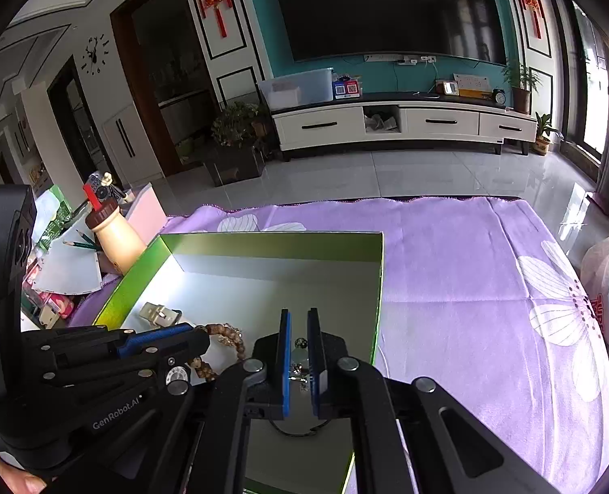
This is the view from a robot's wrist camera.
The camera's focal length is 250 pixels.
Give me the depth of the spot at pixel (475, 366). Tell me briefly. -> Its depth is about 16.1 cm.
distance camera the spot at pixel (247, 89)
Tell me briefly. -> Close to 165.5 cm.
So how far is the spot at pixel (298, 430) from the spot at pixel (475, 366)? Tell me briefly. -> Roughly 15.9 cm.
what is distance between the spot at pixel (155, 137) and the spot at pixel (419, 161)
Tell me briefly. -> ~246.6 cm
